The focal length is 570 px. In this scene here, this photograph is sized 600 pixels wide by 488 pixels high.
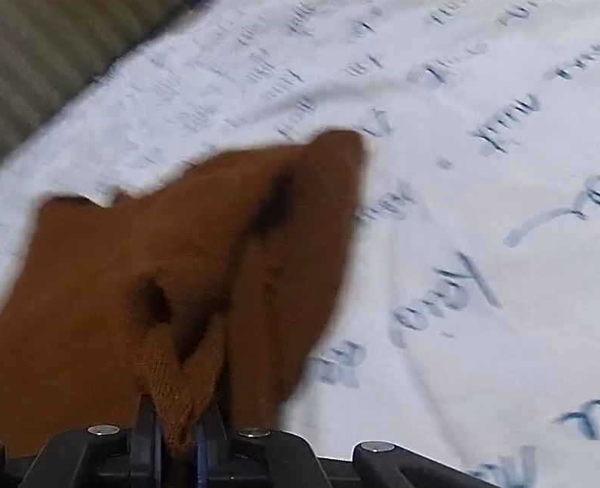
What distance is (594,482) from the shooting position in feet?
0.359

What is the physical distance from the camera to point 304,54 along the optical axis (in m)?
0.421

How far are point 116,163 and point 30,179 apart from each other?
10.41 inches

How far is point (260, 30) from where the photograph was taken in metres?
0.555

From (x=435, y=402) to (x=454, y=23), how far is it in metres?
0.229

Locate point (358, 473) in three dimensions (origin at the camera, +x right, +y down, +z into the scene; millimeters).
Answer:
(11, 38, 89)

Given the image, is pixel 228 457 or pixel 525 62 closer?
pixel 228 457

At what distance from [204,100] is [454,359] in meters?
0.401

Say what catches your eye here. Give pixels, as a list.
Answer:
- brown knit garment [181,290]

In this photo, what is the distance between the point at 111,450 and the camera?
9.3cm

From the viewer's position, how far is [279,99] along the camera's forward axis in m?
0.389

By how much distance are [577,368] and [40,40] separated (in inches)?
59.37

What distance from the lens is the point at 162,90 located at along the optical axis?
2.068 feet

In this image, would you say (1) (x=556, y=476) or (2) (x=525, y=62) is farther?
(2) (x=525, y=62)

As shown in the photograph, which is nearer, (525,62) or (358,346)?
(358,346)

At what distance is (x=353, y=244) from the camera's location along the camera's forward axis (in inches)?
9.09

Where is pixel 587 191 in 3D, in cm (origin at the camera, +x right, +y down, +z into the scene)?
(9.5, -1.8, 16.9)

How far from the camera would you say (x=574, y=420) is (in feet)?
0.405
